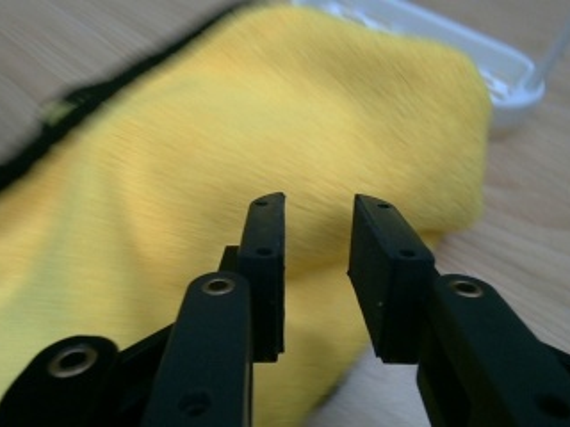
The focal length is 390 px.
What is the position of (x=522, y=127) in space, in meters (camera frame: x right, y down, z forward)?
(0.142, -0.052, 0.229)

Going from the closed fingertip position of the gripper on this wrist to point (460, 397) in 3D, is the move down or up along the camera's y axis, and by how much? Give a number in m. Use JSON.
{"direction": "down", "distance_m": 0.022}

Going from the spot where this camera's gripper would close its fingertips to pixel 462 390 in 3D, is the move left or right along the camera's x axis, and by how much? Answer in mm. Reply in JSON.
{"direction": "right", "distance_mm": 18}

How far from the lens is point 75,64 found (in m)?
0.232

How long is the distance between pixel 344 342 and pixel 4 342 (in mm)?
110

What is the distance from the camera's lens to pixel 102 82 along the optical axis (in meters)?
0.221

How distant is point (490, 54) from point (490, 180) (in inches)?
3.62

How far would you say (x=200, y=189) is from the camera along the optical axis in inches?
5.79

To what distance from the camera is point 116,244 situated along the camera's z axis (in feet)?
0.484

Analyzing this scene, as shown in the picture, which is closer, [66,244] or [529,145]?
[66,244]

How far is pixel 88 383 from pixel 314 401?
0.302 ft

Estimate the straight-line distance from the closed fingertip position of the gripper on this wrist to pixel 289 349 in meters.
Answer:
0.048

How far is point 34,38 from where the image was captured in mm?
247

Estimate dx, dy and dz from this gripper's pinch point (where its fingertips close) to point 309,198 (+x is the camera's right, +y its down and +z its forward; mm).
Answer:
(-1, -12, 22)

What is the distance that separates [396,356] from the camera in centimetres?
7.8

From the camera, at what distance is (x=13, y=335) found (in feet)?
0.390

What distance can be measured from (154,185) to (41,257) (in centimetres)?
5.1

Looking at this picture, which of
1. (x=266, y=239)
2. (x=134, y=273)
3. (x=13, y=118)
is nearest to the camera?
(x=266, y=239)

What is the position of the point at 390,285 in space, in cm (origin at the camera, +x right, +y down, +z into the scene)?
(2.0, 1.4, 7.3)

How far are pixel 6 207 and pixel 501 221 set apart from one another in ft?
0.732

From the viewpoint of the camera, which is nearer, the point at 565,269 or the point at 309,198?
the point at 309,198

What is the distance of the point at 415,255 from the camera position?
7.3 centimetres

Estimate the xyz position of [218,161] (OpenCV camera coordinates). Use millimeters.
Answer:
(-26, -20, 150)

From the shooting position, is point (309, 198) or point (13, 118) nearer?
point (309, 198)

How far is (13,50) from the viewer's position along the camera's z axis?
0.237m

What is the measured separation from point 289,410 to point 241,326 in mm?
80

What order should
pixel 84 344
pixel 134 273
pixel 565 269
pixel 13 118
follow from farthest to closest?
pixel 13 118
pixel 565 269
pixel 134 273
pixel 84 344
